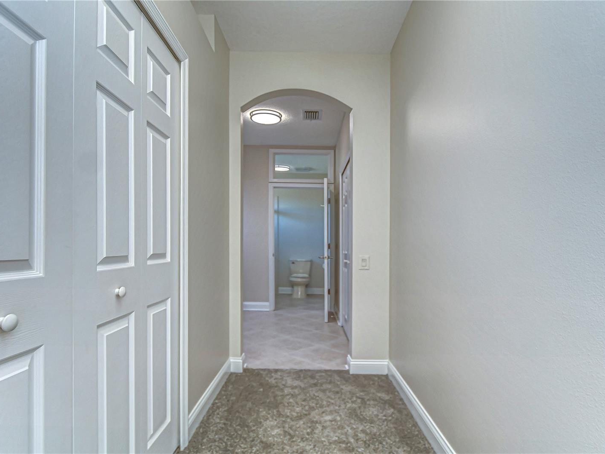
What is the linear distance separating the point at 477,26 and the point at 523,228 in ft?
2.81

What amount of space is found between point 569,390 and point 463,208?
2.63 ft

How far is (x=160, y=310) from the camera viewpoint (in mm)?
1665

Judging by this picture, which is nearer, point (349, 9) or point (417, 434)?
point (417, 434)

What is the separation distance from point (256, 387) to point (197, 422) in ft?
2.03

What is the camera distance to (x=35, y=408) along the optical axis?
2.95ft

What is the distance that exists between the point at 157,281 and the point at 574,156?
1620 millimetres

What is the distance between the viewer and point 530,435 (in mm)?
996

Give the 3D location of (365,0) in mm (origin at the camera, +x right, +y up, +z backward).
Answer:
(415, 1471, -2236)

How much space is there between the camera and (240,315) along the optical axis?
2943 millimetres

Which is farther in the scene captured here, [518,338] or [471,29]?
[471,29]

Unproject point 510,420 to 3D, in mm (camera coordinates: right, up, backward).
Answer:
(678, -632, -1099)

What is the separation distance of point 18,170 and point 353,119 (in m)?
2.47

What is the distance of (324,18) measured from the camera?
8.00ft

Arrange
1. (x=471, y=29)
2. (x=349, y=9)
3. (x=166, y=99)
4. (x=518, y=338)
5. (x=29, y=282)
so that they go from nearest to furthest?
(x=29, y=282), (x=518, y=338), (x=471, y=29), (x=166, y=99), (x=349, y=9)

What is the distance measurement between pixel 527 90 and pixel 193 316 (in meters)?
1.92

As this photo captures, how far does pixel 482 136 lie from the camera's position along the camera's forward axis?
1304 mm

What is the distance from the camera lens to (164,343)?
1.71 metres

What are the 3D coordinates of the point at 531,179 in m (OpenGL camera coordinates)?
(0.68, 0.14, -1.00)

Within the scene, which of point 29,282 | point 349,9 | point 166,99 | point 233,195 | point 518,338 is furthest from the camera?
point 233,195

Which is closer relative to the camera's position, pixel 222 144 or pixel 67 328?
pixel 67 328

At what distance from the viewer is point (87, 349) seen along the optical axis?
111cm

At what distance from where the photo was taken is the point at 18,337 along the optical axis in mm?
844
